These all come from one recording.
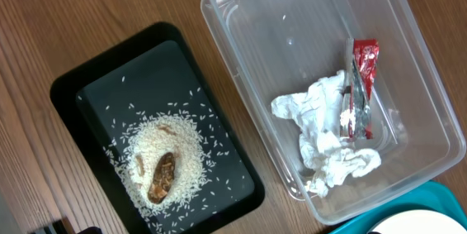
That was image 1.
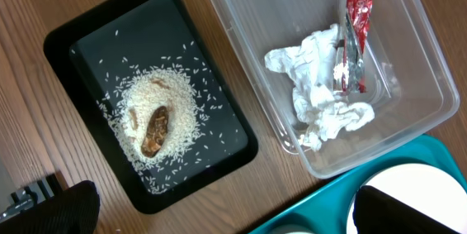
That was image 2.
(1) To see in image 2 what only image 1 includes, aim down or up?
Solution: up
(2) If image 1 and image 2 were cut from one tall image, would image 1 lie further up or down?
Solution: up
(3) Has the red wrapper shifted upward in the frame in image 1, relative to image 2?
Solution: no
